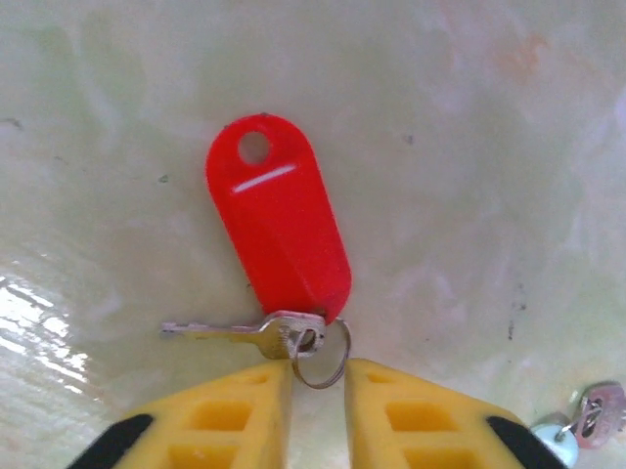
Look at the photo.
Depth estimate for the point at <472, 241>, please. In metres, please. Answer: 0.099 metres
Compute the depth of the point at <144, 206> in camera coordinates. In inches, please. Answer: 2.9 inches
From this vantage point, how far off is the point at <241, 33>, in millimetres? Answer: 70 millimetres
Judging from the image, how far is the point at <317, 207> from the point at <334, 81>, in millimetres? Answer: 26 millimetres
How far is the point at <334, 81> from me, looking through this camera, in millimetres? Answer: 78 millimetres
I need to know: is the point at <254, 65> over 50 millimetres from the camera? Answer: yes
